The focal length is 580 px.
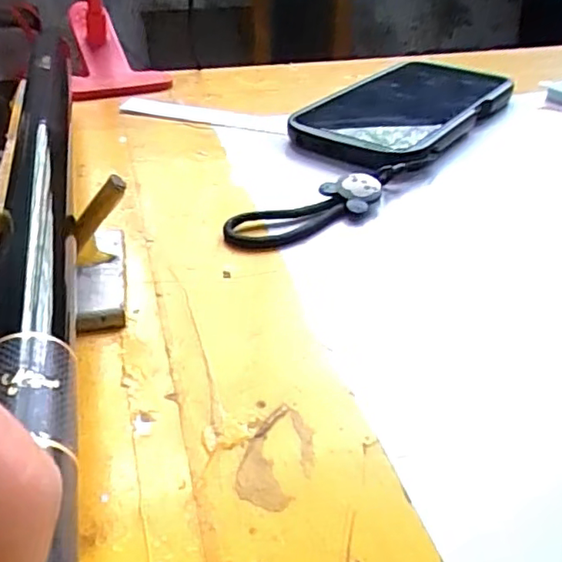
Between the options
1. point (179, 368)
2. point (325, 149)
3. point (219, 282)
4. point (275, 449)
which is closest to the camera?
point (275, 449)

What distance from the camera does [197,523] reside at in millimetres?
136

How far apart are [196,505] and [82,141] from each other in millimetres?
249

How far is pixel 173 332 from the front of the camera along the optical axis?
0.190 meters

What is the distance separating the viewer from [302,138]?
311mm

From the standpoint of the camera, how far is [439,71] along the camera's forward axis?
40.6 centimetres

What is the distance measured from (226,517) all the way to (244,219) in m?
0.136

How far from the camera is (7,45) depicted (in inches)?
44.04

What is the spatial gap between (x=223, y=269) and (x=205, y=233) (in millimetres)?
25

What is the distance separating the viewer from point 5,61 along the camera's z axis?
1.142 metres

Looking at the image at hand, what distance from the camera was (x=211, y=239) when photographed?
0.778 ft

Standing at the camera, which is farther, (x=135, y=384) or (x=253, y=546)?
(x=135, y=384)

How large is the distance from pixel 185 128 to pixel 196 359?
20.0cm

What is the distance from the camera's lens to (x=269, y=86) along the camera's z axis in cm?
40.4

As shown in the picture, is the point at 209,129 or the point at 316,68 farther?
the point at 316,68

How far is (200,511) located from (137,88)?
320mm

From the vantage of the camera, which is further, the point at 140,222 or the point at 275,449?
the point at 140,222

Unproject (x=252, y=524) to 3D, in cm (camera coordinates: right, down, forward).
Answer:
(-0.7, 5.7, 13.6)

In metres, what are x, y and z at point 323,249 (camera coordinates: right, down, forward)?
(0.018, -0.013, 0.245)

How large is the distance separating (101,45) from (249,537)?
1.291 ft

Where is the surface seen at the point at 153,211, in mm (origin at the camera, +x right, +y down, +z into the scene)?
(-56, -31, 254)

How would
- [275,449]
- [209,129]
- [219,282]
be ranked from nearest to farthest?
1. [275,449]
2. [219,282]
3. [209,129]

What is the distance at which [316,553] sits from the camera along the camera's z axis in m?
0.131
